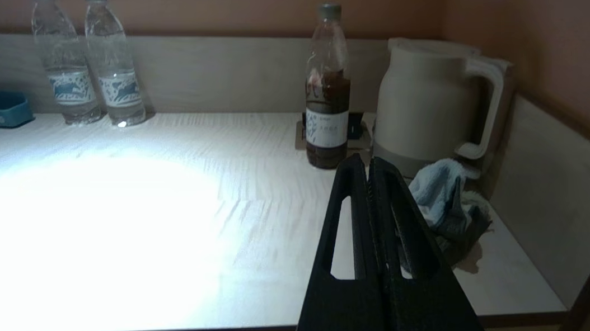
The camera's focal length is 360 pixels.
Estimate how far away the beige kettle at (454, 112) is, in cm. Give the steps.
Actual size ≈ 16.8 cm
Endpoints: (377, 102), (499, 119)
Size in the image = √((499 − 377)² + (119 − 102)²) = 123 px
Distance from the camera = focal length × actual size ÷ size in the image = 360 × 16.8 ÷ 123 = 49.2 cm
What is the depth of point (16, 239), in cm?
40.1
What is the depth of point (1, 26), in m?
0.654
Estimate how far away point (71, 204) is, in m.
0.460
